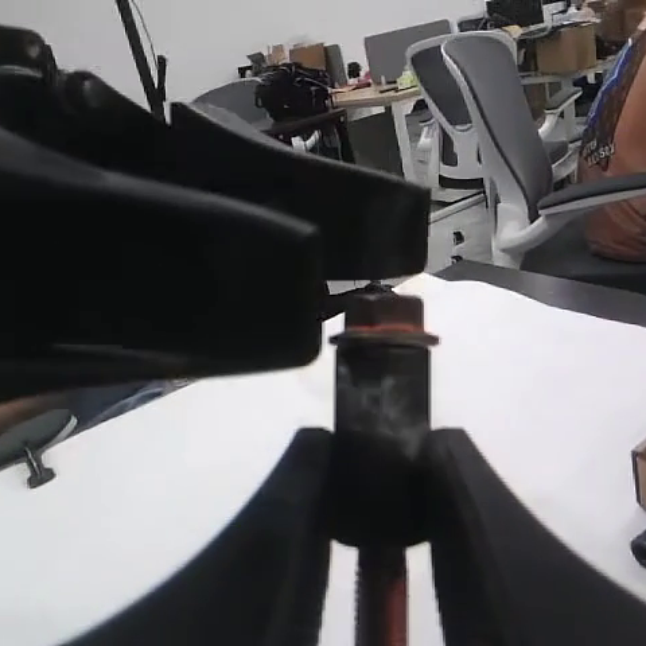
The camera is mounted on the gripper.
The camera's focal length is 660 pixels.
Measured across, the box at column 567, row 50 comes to 0.286 metres.
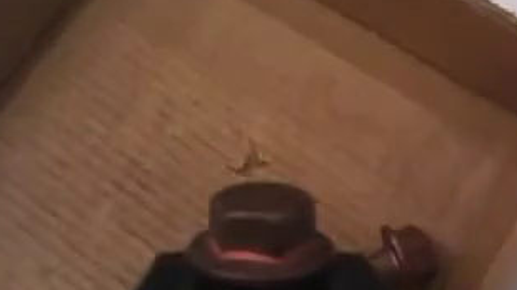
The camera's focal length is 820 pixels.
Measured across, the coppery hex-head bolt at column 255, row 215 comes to 0.015 metres.
